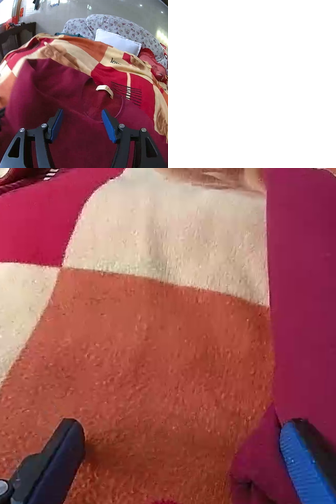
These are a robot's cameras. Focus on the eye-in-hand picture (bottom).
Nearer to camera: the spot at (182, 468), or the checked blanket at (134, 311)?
the spot at (182, 468)
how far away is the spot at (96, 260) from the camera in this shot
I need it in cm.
17.1 cm
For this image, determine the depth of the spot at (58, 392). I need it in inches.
5.3 in
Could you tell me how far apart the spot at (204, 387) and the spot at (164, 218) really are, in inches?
3.9 in
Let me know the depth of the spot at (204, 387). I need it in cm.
13.8 cm
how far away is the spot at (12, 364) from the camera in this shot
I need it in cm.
14.1 cm
